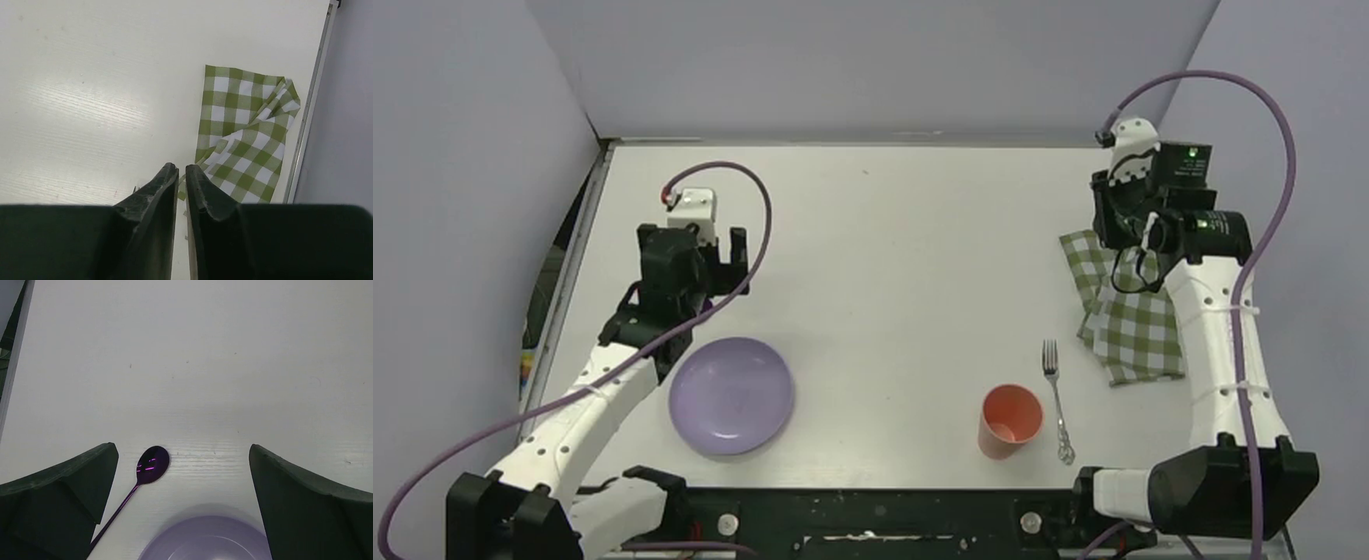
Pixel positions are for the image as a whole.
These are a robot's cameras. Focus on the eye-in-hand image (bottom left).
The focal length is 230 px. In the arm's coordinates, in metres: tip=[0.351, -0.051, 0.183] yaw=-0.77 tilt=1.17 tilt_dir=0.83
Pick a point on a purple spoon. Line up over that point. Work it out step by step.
Purple spoon: pixel (153, 460)
Going straight down, the gripper lands at: (191, 469)
Offset right in the picture ~ -0.050 m
Offset up in the picture ~ 0.009 m
Picture right, in the arm's axes = (cos(yaw), sin(yaw)) = (cos(-0.77), sin(-0.77)) = (0.718, -0.696)
Picture up, in the arm's axes = (-sin(yaw), cos(yaw)) = (0.696, 0.718)
Move = offset right * picture right + offset up * picture up = -0.050 * (0.718, -0.696) + 0.009 * (0.696, 0.718) = (-0.030, 0.041) m
Target = tip + move = (0.351, -0.051) + (-0.030, 0.041) = (0.321, -0.010) m
Distance to move = sqrt((-0.030)**2 + 0.041**2) = 0.051 m
Lined up to begin with (within 0.02 m)? 0.051 >= 0.02, so no
